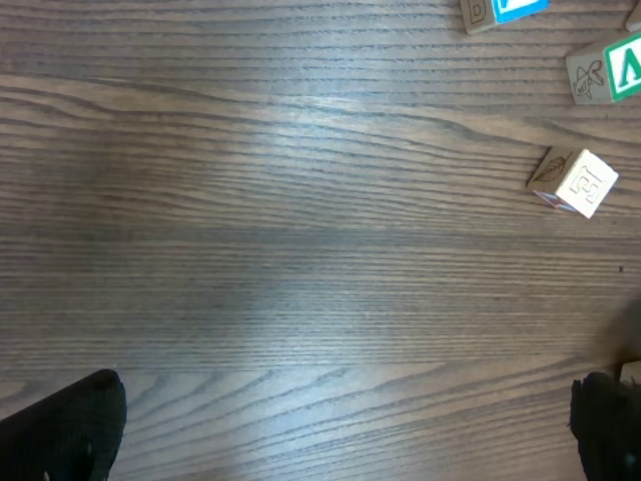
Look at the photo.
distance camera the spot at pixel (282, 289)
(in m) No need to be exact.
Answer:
Roughly 0.26 meters.
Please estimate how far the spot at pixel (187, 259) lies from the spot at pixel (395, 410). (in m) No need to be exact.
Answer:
Looks like 0.17 meters.
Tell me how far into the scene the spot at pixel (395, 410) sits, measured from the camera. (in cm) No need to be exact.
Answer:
Estimated at 29 centimeters.
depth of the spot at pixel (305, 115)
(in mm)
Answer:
Estimated at 235 millimeters.
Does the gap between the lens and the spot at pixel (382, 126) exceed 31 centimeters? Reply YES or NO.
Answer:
NO
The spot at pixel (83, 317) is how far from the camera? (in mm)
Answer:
Roughly 245 millimeters.
